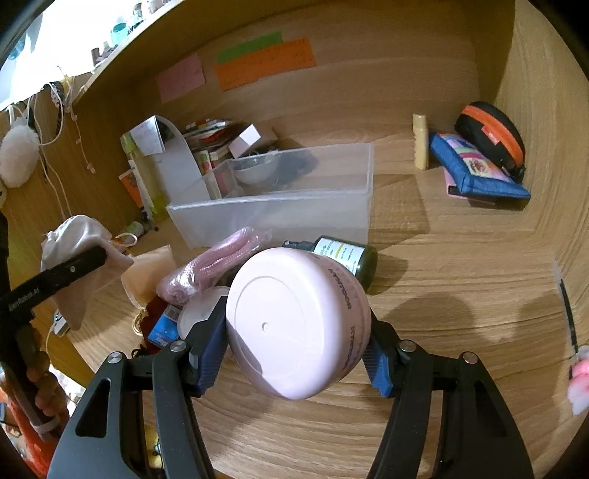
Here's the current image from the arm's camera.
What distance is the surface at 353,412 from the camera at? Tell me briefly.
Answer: Around 116 mm.
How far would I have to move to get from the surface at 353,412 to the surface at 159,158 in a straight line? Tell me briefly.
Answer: Around 515 mm.
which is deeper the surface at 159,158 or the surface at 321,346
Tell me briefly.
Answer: The surface at 159,158 is deeper.
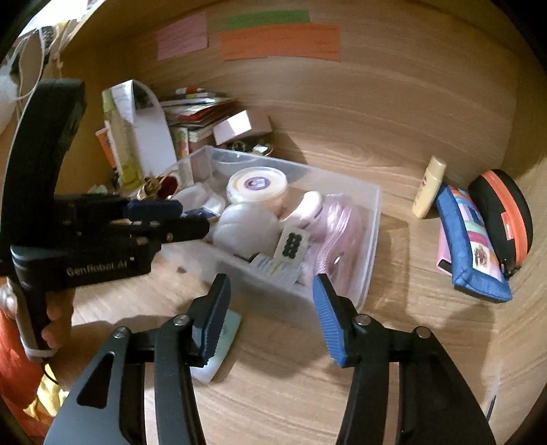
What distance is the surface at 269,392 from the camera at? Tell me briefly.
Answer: Around 134 mm.
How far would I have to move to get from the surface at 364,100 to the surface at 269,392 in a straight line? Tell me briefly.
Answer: Around 374 mm.
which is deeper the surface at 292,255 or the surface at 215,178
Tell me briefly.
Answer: The surface at 215,178 is deeper.
